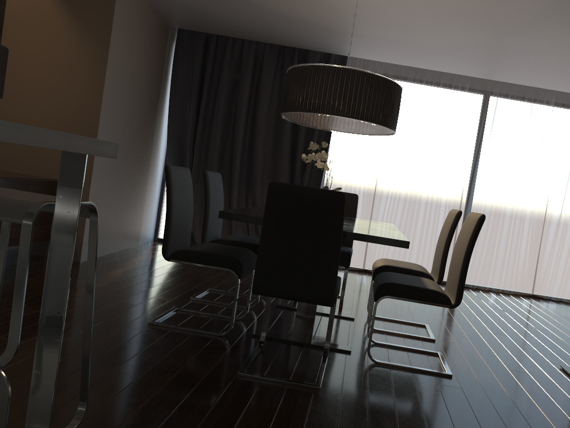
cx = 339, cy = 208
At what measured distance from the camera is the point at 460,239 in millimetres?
3070

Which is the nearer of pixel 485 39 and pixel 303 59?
pixel 485 39

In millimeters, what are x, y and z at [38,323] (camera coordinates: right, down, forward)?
(-1640, 623, 2670)

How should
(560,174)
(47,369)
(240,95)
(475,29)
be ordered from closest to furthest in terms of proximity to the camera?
(47,369), (475,29), (240,95), (560,174)

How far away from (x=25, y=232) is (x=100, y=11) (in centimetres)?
353

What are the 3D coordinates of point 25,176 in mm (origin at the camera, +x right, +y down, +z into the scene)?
(-2531, -260, 3960)

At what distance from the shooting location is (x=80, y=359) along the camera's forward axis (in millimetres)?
2293

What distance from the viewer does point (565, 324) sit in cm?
489

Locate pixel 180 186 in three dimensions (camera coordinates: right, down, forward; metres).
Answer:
(-0.99, -0.14, 3.05)

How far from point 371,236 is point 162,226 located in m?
4.26

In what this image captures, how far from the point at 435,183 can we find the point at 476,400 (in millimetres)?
3897

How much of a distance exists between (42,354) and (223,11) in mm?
4143

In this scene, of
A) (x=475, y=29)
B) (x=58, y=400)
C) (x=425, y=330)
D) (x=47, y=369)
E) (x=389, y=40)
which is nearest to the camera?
(x=47, y=369)

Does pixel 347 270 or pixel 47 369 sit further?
pixel 347 270

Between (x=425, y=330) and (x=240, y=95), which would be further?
(x=240, y=95)

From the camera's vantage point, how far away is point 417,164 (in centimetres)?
615

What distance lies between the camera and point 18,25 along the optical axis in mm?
4249

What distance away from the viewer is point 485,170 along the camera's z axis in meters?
6.19

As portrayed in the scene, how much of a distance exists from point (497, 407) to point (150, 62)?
4594 millimetres

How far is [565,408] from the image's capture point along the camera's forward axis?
8.66 feet

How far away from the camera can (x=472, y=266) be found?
6239 millimetres

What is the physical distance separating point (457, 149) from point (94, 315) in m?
4.58

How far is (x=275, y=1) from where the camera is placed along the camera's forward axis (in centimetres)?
424
